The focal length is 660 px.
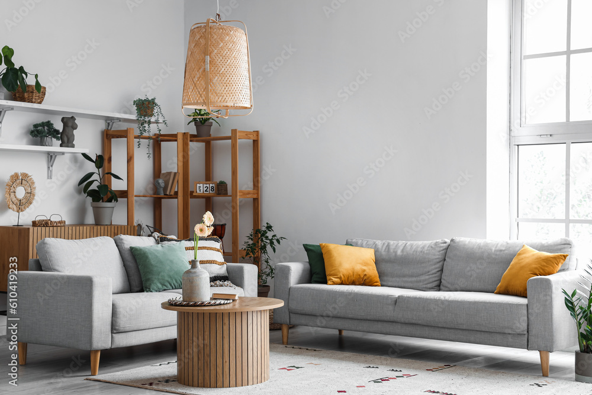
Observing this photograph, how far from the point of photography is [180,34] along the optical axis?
6.91 m

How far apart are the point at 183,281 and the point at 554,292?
2105 mm

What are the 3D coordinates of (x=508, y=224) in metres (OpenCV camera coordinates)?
(1.69, 0.22, 5.27)

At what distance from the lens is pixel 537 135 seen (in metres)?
5.14

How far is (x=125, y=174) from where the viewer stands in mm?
6336

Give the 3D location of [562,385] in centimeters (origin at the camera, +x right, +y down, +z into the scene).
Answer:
(145, 103, 362)

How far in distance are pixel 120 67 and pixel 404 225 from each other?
10.0 ft

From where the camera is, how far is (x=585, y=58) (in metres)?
4.92

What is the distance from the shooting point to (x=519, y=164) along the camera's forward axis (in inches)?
208

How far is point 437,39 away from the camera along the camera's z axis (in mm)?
5352

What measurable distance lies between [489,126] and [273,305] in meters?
2.45

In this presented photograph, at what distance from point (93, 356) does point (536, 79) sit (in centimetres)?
379

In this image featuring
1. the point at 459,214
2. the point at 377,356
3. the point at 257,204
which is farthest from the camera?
the point at 257,204

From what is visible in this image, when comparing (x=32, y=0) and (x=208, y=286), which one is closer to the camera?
(x=208, y=286)

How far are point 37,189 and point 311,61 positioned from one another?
2.64 metres

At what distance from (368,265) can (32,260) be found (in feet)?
7.70

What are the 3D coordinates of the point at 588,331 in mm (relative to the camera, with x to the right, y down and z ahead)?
(1668, 766, 3785)

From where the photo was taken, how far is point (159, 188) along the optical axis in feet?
20.9

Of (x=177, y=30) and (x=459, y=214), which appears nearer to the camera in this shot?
(x=459, y=214)

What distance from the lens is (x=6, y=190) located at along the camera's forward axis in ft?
17.2

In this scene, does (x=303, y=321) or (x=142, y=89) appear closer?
(x=303, y=321)

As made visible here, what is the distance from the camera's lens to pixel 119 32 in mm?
6301

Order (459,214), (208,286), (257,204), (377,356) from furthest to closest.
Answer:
(257,204), (459,214), (377,356), (208,286)
